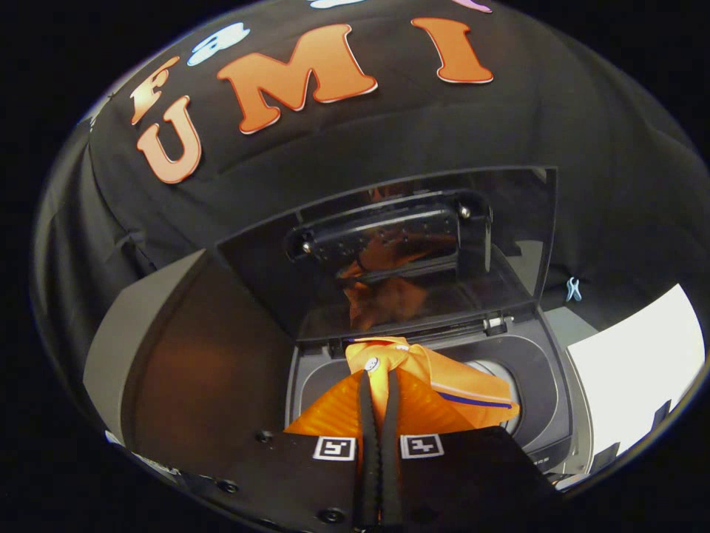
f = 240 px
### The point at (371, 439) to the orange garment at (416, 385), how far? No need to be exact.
Around 5 centimetres, point to point.

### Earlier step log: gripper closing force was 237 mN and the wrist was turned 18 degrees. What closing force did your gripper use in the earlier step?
My gripper used a closing force of 237 mN.

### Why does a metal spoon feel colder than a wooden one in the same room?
Metal conducts heat away from your hand faster than wood does.

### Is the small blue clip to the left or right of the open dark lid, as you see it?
Right

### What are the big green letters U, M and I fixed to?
They're orange, on black fabric.

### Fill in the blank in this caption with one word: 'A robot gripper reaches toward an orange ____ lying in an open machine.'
Cloth

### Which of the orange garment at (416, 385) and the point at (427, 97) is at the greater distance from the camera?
The point at (427, 97) is farther.

